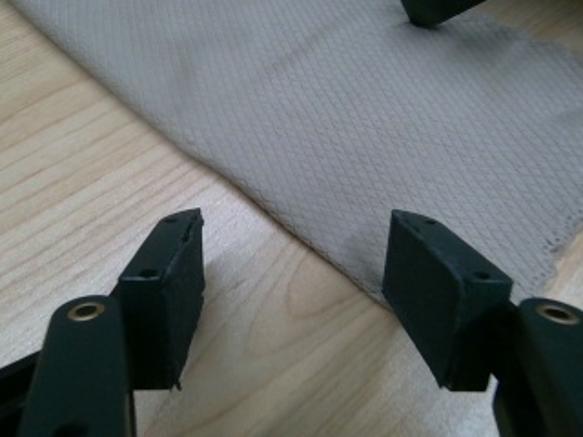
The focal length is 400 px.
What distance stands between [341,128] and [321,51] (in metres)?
0.038

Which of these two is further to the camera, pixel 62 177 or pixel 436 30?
pixel 436 30

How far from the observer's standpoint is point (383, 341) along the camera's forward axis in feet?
0.344

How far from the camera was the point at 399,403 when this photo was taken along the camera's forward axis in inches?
3.87

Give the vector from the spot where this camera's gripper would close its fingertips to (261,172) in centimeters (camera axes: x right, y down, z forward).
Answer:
(-0.9, -2.2, 1.1)

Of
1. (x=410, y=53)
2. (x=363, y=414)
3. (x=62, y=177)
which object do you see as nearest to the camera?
(x=363, y=414)

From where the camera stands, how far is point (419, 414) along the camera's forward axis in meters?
0.097

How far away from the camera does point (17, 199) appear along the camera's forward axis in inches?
4.50

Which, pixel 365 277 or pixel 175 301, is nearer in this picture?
pixel 175 301

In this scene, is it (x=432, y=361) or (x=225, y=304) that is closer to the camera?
(x=432, y=361)

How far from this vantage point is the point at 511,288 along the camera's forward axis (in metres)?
0.067

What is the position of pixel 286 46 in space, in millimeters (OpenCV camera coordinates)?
(-2, -67, 154)

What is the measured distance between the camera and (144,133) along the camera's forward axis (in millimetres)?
130

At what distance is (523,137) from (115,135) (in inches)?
5.45

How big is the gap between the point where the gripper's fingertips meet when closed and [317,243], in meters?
0.008

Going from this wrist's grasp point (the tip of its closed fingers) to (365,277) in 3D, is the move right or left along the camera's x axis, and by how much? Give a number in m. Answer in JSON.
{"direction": "right", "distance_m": 0.021}

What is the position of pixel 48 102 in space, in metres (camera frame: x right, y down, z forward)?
(-0.086, -0.041, 0.132)

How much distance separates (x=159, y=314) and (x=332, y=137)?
3.51 inches

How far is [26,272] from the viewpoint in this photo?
0.342ft

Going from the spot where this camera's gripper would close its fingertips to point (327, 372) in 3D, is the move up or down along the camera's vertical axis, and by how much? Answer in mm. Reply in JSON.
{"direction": "down", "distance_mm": 31}

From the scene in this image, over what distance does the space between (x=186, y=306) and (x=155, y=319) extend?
12 millimetres

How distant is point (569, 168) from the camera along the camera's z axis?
136 mm

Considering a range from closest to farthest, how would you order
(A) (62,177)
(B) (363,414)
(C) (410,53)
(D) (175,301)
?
(D) (175,301)
(B) (363,414)
(A) (62,177)
(C) (410,53)

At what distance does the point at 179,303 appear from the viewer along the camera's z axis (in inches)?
2.83

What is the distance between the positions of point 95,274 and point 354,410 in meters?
0.077

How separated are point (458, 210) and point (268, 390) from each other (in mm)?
77

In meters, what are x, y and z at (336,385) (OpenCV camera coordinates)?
(0.011, 0.041, 0.099)
